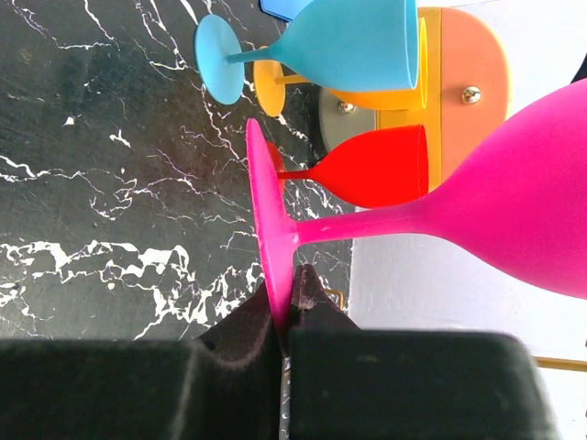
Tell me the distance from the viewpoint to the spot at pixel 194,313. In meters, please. 0.323 meters
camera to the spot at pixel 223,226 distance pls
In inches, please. 14.2 inches
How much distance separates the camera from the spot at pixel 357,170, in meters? 0.364 meters
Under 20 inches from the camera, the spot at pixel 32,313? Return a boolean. true
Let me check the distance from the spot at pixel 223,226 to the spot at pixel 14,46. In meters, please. 0.200 meters
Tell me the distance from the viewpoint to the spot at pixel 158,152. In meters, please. 0.285 meters
